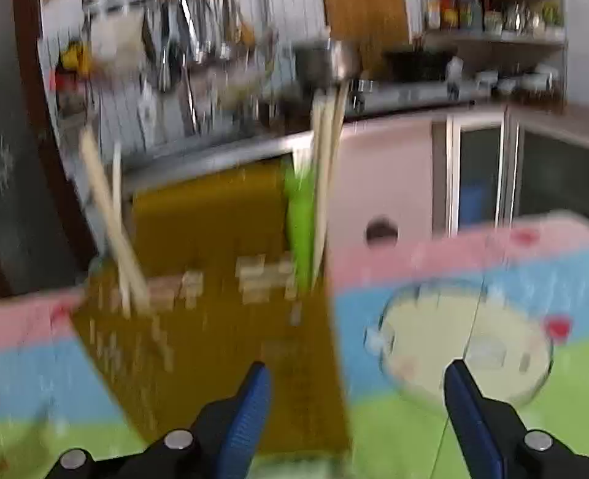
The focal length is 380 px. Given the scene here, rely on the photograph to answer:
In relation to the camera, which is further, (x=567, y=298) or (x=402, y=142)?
(x=402, y=142)

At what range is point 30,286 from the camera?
1.467 m

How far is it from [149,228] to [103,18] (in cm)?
129.1

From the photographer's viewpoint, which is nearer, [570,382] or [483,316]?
[570,382]

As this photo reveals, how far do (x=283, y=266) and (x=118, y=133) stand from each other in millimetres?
1410

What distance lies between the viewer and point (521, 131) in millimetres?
1255

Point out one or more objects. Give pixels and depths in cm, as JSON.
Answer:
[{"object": "holder", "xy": [207, 319], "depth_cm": 17.7}]

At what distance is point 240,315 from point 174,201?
10.1 centimetres

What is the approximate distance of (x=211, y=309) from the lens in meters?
0.175

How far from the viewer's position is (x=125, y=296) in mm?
231

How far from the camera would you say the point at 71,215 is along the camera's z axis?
1423 mm

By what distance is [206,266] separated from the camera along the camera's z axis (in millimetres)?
252

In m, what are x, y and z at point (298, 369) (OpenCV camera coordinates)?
(0.001, 0.066, 0.187)

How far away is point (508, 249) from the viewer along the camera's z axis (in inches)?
14.39

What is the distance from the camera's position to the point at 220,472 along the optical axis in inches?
2.73

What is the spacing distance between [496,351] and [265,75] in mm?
1459

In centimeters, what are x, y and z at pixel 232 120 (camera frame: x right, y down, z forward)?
(-26.0, -48.1, 147.6)

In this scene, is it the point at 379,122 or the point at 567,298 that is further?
the point at 379,122
